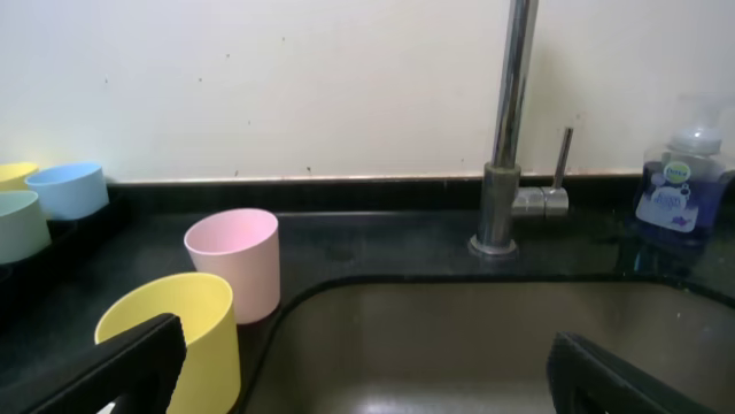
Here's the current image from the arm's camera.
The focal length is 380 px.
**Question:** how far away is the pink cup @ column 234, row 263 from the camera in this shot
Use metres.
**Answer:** 0.288

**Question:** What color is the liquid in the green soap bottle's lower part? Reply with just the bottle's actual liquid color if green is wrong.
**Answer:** Purple

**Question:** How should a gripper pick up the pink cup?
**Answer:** Gently, by its sides

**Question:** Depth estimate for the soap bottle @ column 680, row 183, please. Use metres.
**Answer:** 0.397

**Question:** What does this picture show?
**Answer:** A dark countertop with several pastel cups on the left, a sink with a metal faucet, and a pump soap bottle on the right, seen between two black gripper fingers.

